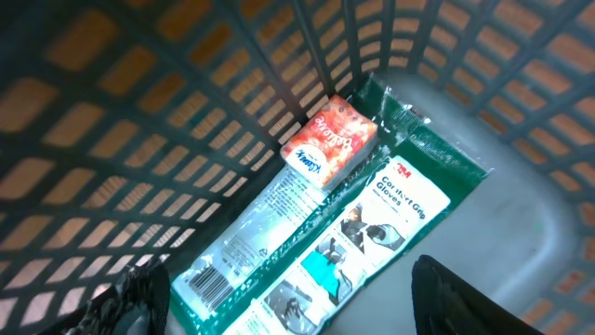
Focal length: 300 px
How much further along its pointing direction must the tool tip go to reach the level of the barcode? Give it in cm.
13.3
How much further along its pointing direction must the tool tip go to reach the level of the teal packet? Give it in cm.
16.1
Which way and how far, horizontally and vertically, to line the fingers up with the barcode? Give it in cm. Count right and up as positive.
[-8.2, -14.8]
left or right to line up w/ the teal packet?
right
